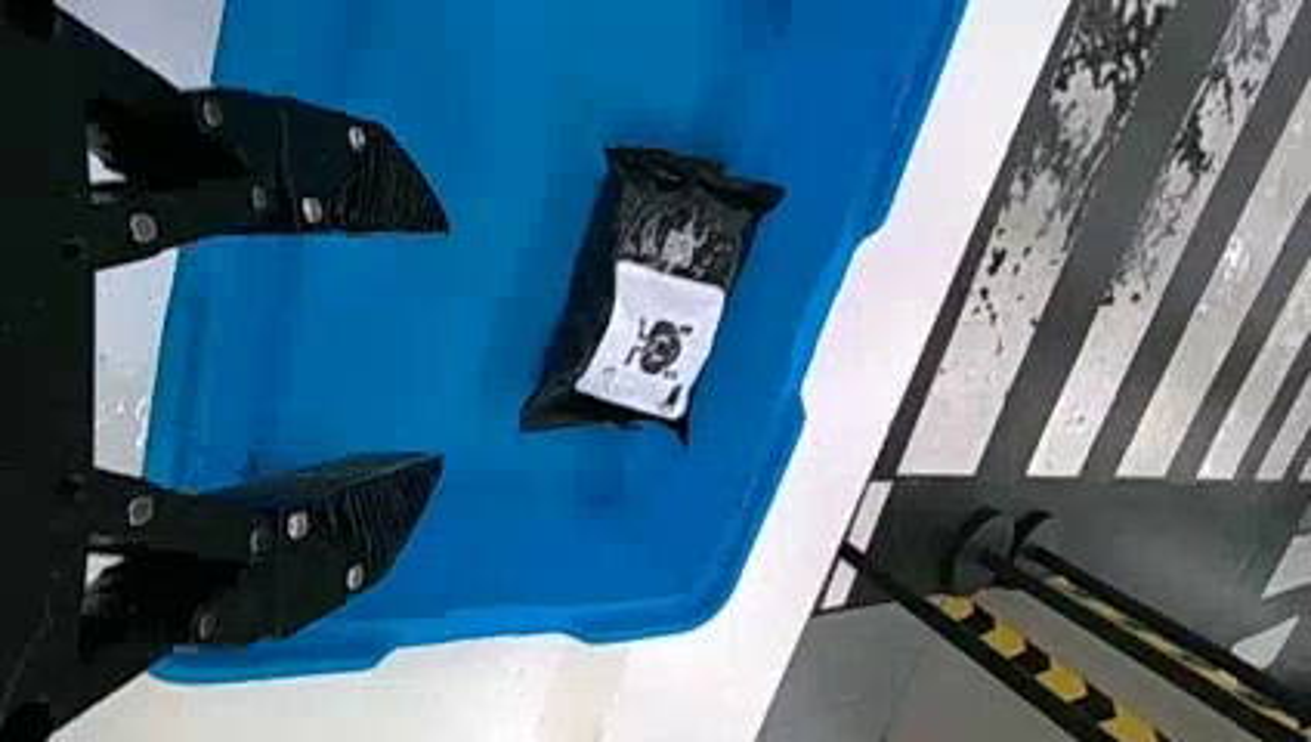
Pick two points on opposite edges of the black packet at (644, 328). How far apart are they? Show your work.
Actual size ≈ 12.1 cm
Edge pixels: (613, 424), (699, 160)
Apparent size = √((699 − 613)² + (424 − 160)²) = 278 px
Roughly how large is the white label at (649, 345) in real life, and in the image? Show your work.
Actual size ≈ 6.0 cm
Edge pixels: (630, 405), (673, 276)
Apparent size = √((673 − 630)² + (405 − 276)²) = 136 px
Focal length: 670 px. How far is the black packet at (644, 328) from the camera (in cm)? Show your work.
Distance = focal length × actual size ÷ apparent size = 670 × 12.1 ÷ 278 = 29.2 cm
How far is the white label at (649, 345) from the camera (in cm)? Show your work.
Distance = focal length × actual size ÷ apparent size = 670 × 6.0 ÷ 136 = 29.6 cm
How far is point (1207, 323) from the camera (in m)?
2.655
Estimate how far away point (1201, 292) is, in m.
2.519
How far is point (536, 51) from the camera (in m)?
0.255
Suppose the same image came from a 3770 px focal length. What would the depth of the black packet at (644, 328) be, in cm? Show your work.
Distance = focal length × actual size ÷ apparent size = 3770 × 12.1 ÷ 278 = 164.1 cm
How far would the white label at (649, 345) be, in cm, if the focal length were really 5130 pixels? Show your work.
Distance = focal length × actual size ÷ apparent size = 5130 × 6.0 ÷ 136 = 226.3 cm
